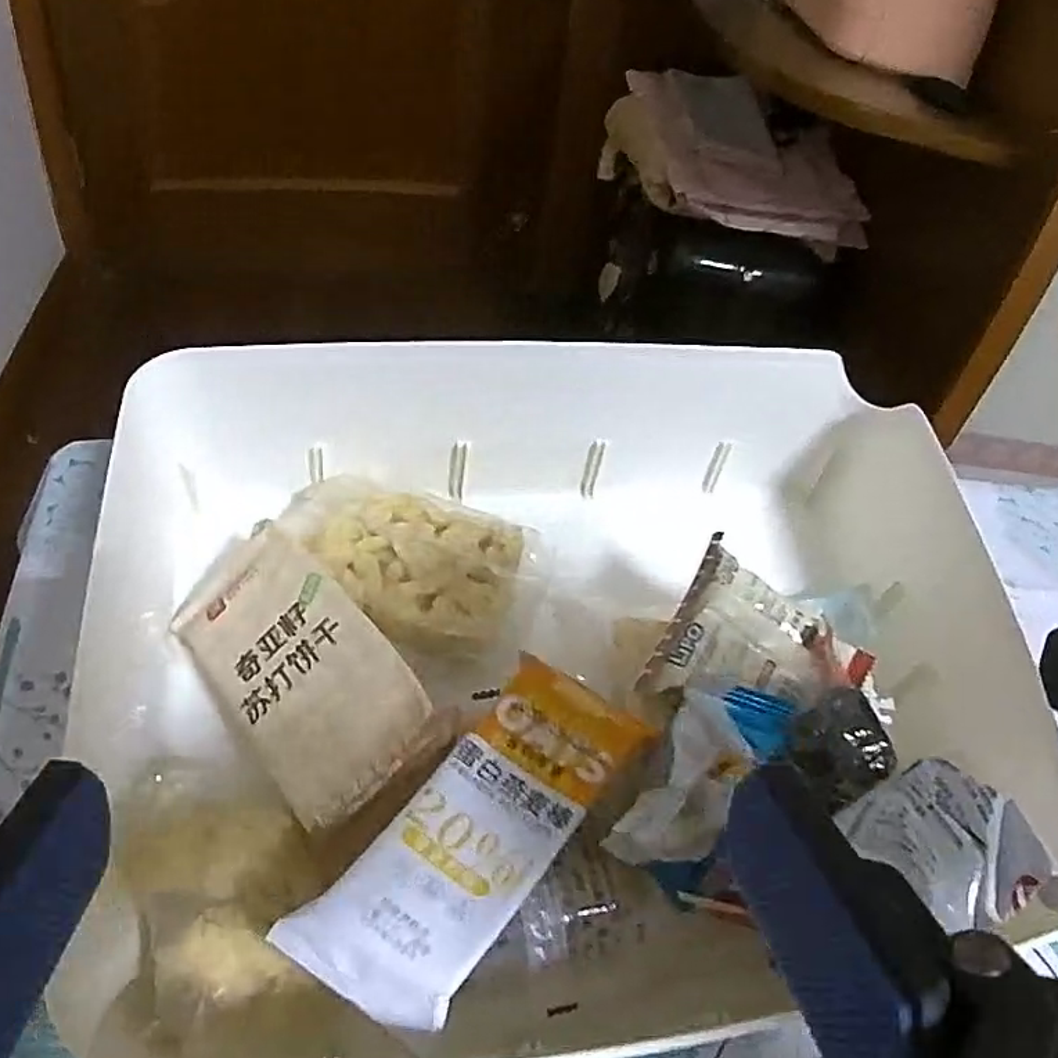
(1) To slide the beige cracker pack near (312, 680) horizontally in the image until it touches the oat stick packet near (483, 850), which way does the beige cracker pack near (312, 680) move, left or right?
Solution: right
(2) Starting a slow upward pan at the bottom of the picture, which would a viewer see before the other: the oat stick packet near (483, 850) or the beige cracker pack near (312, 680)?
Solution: the oat stick packet
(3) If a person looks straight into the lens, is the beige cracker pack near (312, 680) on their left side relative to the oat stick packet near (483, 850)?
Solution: no
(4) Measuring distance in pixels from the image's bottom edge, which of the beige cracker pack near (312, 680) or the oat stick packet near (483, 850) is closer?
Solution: the oat stick packet
